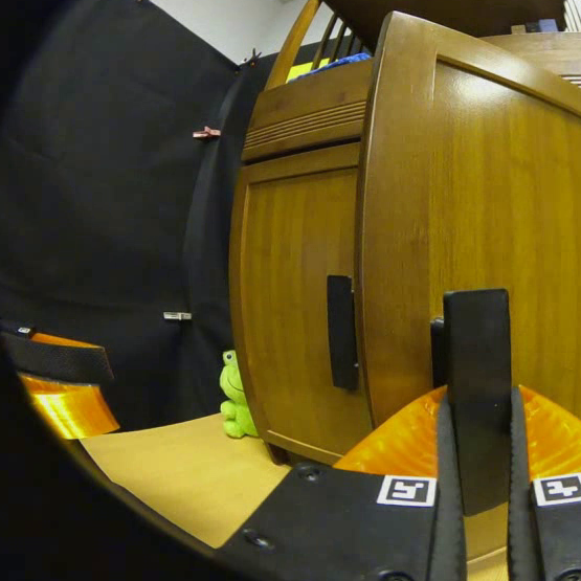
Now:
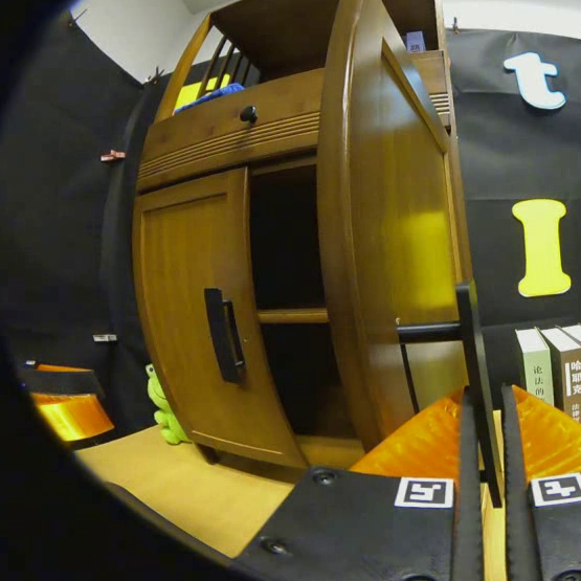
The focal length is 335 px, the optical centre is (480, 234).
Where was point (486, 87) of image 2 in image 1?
out of view
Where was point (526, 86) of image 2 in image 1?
out of view
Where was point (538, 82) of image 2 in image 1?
out of view
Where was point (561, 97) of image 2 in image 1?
out of view
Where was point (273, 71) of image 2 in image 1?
hidden
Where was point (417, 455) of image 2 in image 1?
on the gripper
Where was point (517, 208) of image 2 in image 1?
out of view
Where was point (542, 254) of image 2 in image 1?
out of view
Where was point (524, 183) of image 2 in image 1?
out of view
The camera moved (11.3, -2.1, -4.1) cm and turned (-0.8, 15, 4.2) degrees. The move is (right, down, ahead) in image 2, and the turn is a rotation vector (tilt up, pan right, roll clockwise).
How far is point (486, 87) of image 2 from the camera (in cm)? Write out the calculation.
In image 1: out of view, so can't triangulate
Depth by eye ≈ 103.3 cm
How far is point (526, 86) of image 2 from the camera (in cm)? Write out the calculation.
In image 1: out of view, so can't triangulate
Depth by eye ≈ 104.2 cm
